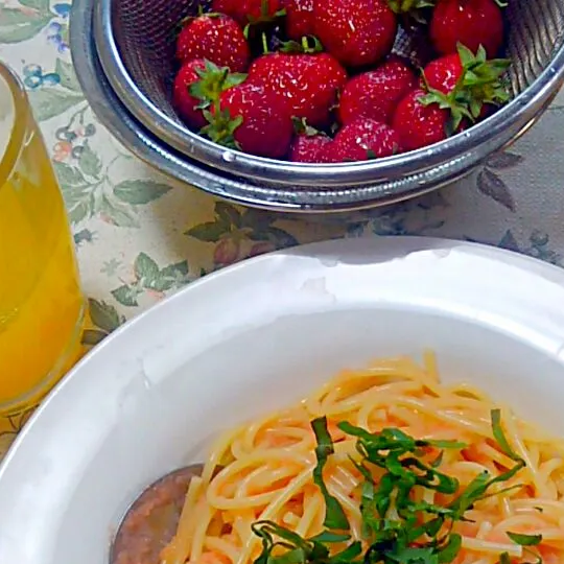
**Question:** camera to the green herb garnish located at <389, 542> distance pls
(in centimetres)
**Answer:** Somewhere near 42.9 centimetres.

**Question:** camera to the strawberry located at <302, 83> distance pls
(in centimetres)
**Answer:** Somewhere near 49.2 centimetres.

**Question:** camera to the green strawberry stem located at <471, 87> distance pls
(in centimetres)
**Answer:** Somewhere near 48.4 centimetres.

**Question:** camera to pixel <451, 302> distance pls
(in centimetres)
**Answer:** Somewhere near 46.5 centimetres.

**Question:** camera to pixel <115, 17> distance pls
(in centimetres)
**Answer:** Somewhere near 48.7 centimetres.

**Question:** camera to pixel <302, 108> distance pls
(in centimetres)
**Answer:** Somewhere near 49.4 centimetres.

